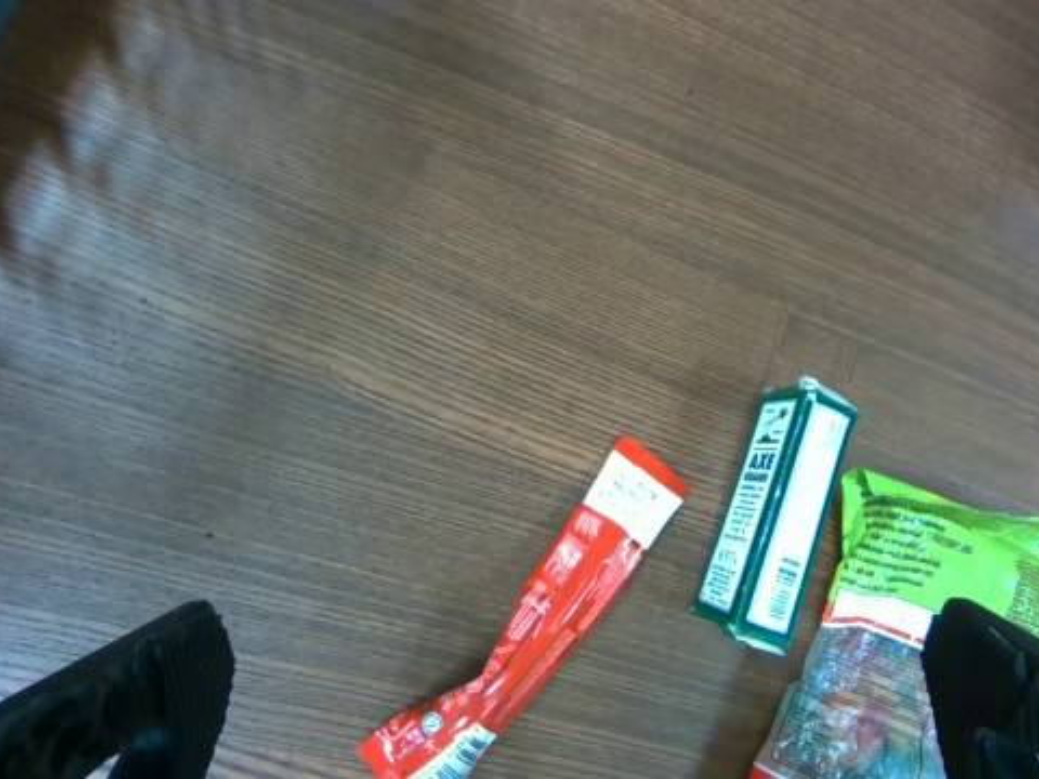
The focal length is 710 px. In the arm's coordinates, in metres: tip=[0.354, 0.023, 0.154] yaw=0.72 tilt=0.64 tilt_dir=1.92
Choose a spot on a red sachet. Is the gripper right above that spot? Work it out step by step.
Red sachet: at (429, 745)
Where the gripper would land: (458, 544)
Error right in the picture: about -0.008 m
Error up in the picture: about -0.066 m
Picture right, in the arm's axes = (cos(yaw), sin(yaw)) = (cos(0.72), sin(0.72)) = (0.752, 0.659)
Picture up, in the arm's axes = (-sin(yaw), cos(yaw)) = (-0.659, 0.752)
Move = error right * picture right + error up * picture up = -0.008 * (0.752, 0.659) + (-0.066) * (-0.659, 0.752) = (0.037, -0.055) m
Goal = tip + move = (0.354, 0.023) + (0.037, -0.055) = (0.391, -0.032) m
Distance to move = sqrt(0.037^2 + (-0.055)^2) = 0.066 m
Lined up (within 0.02 m)? 0.066 >= 0.02, so no
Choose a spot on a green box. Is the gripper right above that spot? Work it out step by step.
Green box: at (750, 596)
Where the gripper would land: (458, 544)
Error right in the picture: about 0.099 m
Error up in the picture: about -0.016 m
Picture right, in the arm's axes = (cos(yaw), sin(yaw)) = (cos(0.72), sin(0.72)) = (0.752, 0.659)
Picture up, in the arm's axes = (-sin(yaw), cos(yaw)) = (-0.659, 0.752)
Move = error right * picture right + error up * picture up = 0.099 * (0.752, 0.659) + (-0.016) * (-0.659, 0.752) = (0.085, 0.053) m
Goal = tip + move = (0.354, 0.023) + (0.085, 0.053) = (0.439, 0.076) m
Distance to move = sqrt(0.085^2 + 0.053^2) = 0.100 m
Lined up (within 0.02 m)? 0.100 >= 0.02, so no
